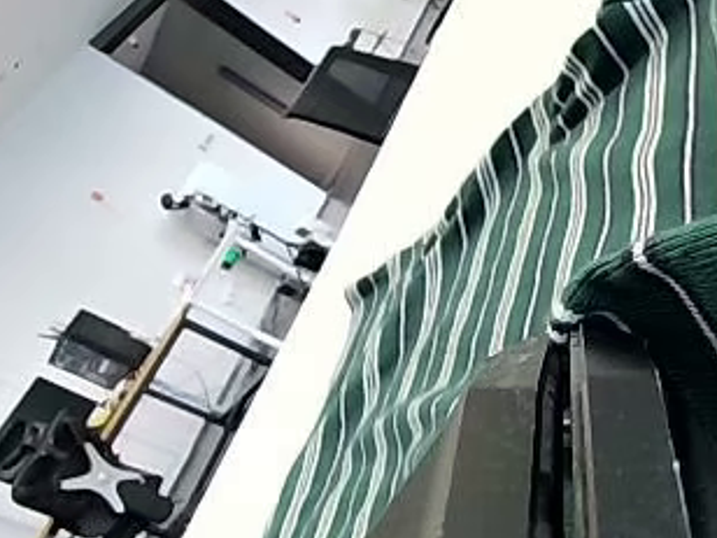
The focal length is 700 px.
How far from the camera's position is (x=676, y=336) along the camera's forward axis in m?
0.075

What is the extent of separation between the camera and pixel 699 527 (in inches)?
2.02

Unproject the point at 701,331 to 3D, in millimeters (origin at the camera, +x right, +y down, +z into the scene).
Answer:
(38, 7, 72)

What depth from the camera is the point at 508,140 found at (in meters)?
0.371

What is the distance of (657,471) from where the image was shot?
0.055 metres

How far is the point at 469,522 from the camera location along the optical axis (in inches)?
2.21

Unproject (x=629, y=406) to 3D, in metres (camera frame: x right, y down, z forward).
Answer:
(0.026, 0.013, 0.064)

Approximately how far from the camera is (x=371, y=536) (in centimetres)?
6.2

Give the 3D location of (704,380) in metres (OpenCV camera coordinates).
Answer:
(0.040, 0.013, 0.075)

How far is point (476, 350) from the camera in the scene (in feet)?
0.800

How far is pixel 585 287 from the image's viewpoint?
0.082 m

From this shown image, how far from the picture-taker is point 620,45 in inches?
11.38
